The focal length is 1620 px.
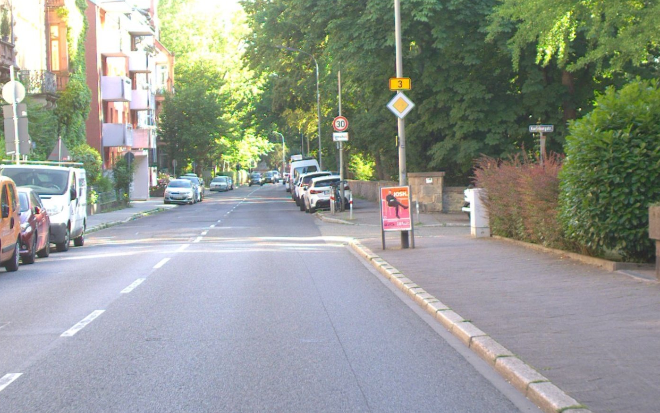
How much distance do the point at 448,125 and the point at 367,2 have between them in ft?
17.7

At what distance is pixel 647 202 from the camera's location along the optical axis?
22.6 m

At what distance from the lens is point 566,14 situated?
45.1 m

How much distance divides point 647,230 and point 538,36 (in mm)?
24956

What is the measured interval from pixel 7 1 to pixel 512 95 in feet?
67.0

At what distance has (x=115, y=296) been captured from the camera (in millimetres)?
20469

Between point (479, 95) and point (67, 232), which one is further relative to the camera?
point (479, 95)

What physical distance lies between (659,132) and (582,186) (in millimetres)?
1437

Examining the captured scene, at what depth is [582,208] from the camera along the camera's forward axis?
23.9 meters

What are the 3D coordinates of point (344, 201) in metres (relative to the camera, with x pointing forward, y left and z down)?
(58.05, -0.52, -0.20)

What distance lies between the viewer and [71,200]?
3615 centimetres

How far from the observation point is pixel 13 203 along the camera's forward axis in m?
26.6

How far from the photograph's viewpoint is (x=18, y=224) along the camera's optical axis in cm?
2671

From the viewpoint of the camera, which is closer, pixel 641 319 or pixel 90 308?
pixel 641 319

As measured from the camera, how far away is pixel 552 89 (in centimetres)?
5600

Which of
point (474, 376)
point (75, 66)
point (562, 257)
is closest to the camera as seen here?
point (474, 376)

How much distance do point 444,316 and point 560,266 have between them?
6.71 meters

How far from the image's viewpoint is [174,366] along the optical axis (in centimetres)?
1292

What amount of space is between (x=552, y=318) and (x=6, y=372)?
6.10 metres

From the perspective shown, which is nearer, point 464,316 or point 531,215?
point 464,316

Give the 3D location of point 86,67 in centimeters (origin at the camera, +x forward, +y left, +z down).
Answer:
(7554, 1144, -649)

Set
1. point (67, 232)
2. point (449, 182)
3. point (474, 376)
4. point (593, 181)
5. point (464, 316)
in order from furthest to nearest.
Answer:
point (449, 182), point (67, 232), point (593, 181), point (464, 316), point (474, 376)

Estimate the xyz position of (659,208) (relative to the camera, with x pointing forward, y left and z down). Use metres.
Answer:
(22.63, -4.58, 0.03)
